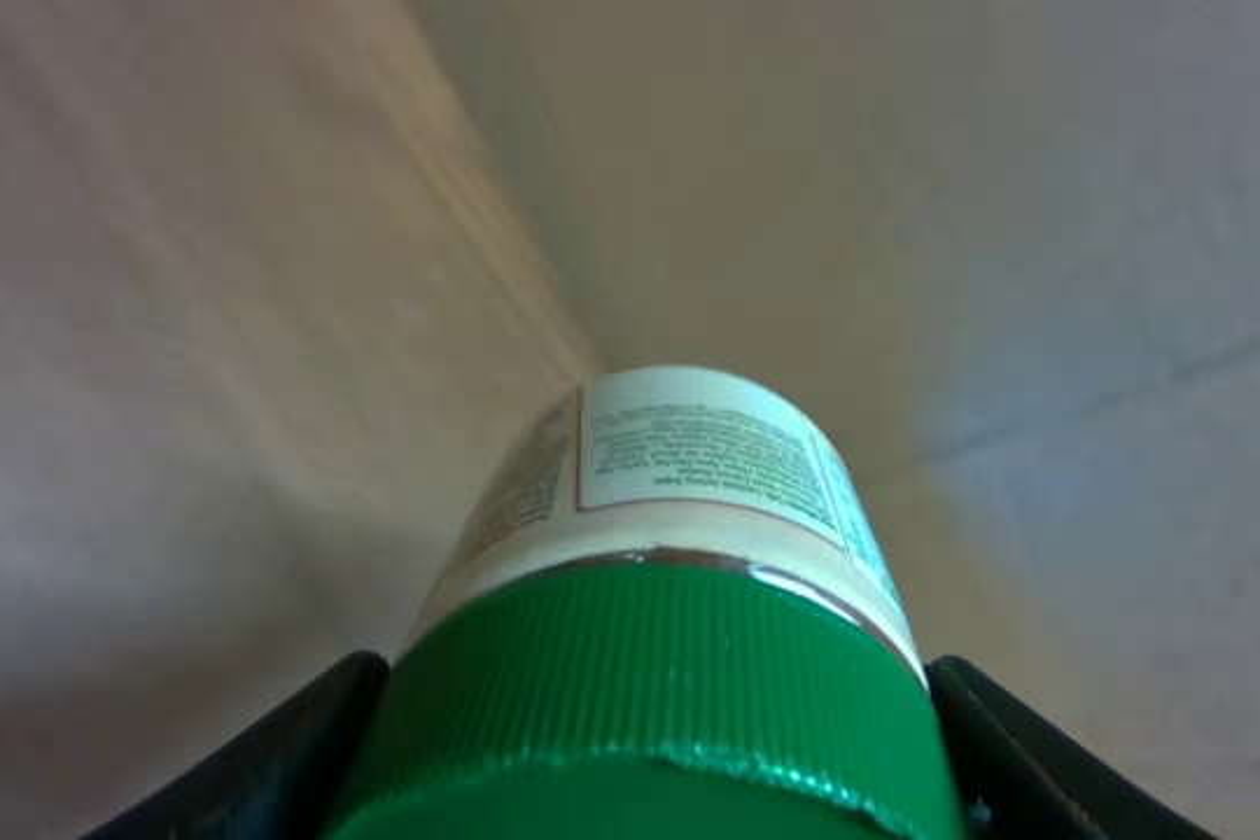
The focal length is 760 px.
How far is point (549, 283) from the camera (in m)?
0.350
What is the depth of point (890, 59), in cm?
25.7
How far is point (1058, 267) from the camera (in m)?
0.248
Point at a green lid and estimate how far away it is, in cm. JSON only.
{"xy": [640, 698], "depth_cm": 6.2}
